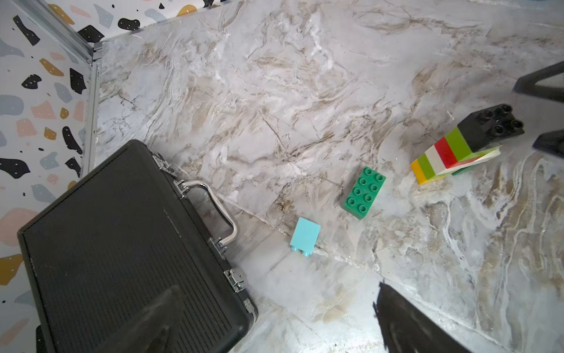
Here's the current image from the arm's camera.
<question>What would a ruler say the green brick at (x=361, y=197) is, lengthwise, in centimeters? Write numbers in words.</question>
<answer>seven centimetres</answer>
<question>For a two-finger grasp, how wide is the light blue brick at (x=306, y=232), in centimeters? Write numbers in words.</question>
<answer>three centimetres</answer>
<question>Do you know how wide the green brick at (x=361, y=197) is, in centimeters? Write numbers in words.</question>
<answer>three centimetres</answer>
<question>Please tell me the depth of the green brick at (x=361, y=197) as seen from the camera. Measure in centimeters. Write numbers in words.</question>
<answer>twenty-seven centimetres</answer>
